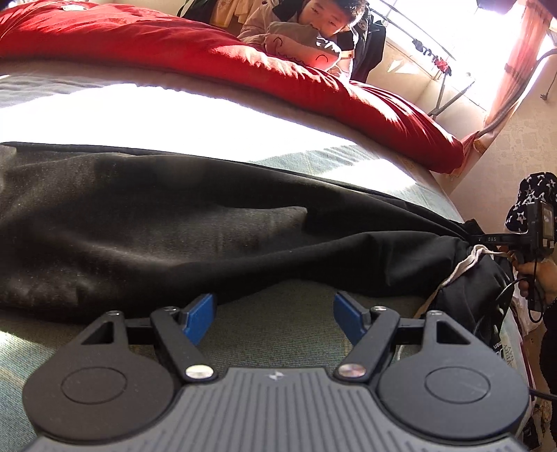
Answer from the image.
What's the depth of the grey-green bed sheet near (x=278, y=319) in this frame, in centimeters? Answer in a sentence.
The grey-green bed sheet near (x=278, y=319) is at a depth of 19.3 cm.

Quick one: depth of the person near (x=327, y=24), in centimeters? Answer in a sentence.
The z-distance from the camera to the person near (x=327, y=24) is 60.4 cm.

65 cm — is the red quilt near (x=243, y=70) closer than that to the camera? Yes or no?
Yes

farther from camera: the point at (x=453, y=164) or the point at (x=167, y=106)? Answer in a sentence.
Of the point at (x=453, y=164) and the point at (x=167, y=106), the one sitting further away is the point at (x=453, y=164).

Kindly provide the distance between the red quilt near (x=243, y=70) and the point at (x=261, y=150). Report lengths in centimeters. Answer in a sentence.
distance from the red quilt near (x=243, y=70) to the point at (x=261, y=150) is roughly 27.5 cm

How far away from the viewer does the point at (x=468, y=188) sit, in centimeters? Answer in a sentence.
The depth of the point at (x=468, y=188) is 149.8 cm.

Work out how far the person near (x=327, y=24) is from the grey-green bed sheet near (x=278, y=319). Report lengths in centimeters. Answer in a sentence.
A straight line from the person near (x=327, y=24) to the grey-green bed sheet near (x=278, y=319) would be 84.7 cm long.

How far is it from the point at (x=167, y=106) over to the point at (x=333, y=175), in centimeters? Answer in a sentence.
Taking depth into account, the point at (x=167, y=106) and the point at (x=333, y=175) are 29.0 cm apart.

